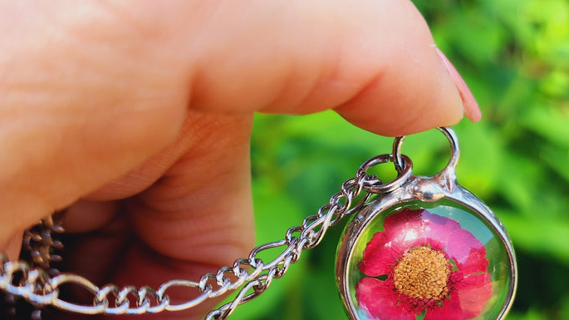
### Give me the direct distance from the flower petal at x=385, y=307 to the silver metal loop at x=453, y=152.
2.1 cm

### What's the range from the camera to the pendant at x=425, y=263?
12.3 cm

